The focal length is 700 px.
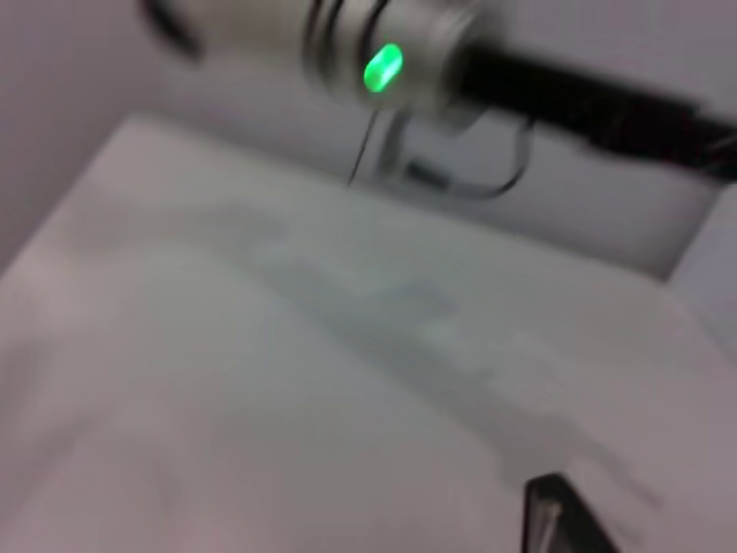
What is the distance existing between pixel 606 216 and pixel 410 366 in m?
0.358

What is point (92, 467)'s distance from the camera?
0.300 metres

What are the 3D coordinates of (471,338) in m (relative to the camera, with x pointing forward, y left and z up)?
(0.507, -0.069, -0.043)

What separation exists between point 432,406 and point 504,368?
0.293ft

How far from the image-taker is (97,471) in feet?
0.981

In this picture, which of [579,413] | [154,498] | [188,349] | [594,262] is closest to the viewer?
[154,498]

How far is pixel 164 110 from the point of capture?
2.033ft

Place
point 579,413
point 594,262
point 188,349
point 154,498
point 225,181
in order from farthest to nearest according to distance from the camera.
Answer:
point 594,262
point 225,181
point 579,413
point 188,349
point 154,498

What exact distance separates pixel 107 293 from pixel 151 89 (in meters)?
0.274

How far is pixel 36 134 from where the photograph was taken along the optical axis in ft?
2.042

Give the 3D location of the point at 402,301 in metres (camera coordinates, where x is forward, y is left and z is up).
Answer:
(0.516, -0.019, -0.016)

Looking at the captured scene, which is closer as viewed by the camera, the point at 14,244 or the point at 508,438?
the point at 508,438

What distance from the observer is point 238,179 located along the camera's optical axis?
594mm

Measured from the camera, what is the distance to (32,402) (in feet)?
1.040

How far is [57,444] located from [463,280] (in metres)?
0.356

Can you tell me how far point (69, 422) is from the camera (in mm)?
316

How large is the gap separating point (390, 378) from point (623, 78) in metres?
0.380

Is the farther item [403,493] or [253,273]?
[253,273]

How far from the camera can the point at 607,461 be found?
17.18 inches

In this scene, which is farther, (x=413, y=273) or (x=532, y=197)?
(x=532, y=197)

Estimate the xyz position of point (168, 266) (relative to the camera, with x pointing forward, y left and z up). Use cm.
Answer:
(44.5, 13.2, 0.8)

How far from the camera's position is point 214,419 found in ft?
1.141

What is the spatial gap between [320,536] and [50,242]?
246 mm
